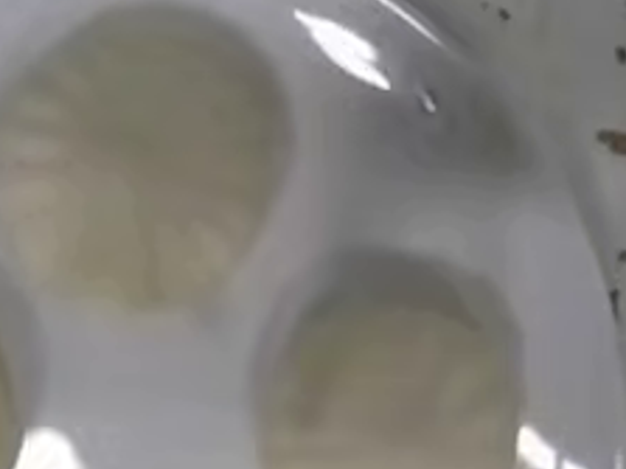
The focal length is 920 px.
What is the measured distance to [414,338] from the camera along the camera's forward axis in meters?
0.294

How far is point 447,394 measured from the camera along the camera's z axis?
0.967 ft

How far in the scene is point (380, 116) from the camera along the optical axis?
0.290 meters

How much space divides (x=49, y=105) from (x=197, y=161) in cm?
4.5

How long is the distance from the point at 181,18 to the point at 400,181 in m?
0.081

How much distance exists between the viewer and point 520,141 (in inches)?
11.69

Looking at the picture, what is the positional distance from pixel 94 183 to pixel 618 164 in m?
0.172

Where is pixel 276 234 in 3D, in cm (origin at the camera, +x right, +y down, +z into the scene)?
(-1.1, 0.0, 29.0)

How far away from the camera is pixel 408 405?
29.4cm

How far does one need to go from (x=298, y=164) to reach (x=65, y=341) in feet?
0.290

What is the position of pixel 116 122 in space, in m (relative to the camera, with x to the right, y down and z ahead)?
(-0.057, -0.033, 0.283)

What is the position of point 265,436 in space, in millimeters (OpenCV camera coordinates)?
(-15, 64, 289)

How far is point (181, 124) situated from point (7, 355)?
8.6 centimetres

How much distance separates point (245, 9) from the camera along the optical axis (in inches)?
11.20

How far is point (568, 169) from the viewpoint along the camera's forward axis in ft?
1.009

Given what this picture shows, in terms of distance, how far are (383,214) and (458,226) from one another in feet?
0.080

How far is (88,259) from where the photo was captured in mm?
284

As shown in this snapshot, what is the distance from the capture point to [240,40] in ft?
0.936
